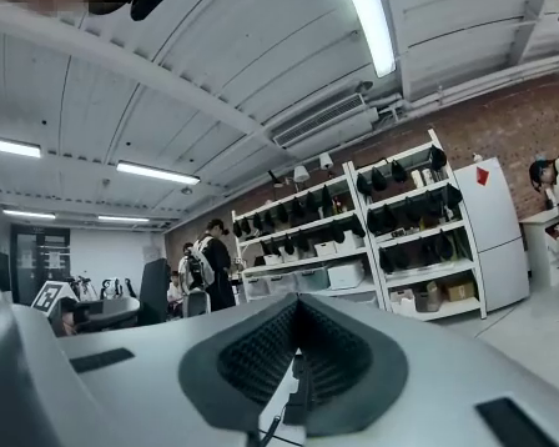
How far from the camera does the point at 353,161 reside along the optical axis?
103.93 inches

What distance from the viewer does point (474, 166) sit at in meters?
1.245

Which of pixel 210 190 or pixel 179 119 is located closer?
pixel 179 119

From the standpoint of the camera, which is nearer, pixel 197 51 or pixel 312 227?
pixel 197 51

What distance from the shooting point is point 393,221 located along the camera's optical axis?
1.706 meters

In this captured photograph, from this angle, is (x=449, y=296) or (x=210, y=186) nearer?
(x=449, y=296)

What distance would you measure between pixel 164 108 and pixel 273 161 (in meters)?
2.186

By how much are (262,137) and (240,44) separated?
52.31 inches

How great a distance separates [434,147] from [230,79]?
2240mm

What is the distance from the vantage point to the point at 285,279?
2.570 metres

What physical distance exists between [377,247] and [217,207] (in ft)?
12.544

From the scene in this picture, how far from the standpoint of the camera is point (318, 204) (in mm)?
2333

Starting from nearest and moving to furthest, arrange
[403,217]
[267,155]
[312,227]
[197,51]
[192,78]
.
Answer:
[197,51]
[192,78]
[403,217]
[312,227]
[267,155]

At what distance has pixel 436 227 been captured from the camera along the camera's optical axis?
1493 millimetres

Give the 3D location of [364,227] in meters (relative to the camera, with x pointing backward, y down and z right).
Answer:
(-1.910, 0.058, 0.919)

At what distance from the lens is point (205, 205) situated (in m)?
4.853

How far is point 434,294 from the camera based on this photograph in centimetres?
155.6

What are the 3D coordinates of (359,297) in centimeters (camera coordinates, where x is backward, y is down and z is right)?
(-199.2, 87.1, 90.3)

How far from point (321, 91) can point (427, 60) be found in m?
1.441

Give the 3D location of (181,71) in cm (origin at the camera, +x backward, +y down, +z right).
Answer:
(-141.0, -142.9, -99.7)

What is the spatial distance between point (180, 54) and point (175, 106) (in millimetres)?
704

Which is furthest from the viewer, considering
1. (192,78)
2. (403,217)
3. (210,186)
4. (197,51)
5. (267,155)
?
(210,186)

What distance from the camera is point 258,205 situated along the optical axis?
12.419 ft
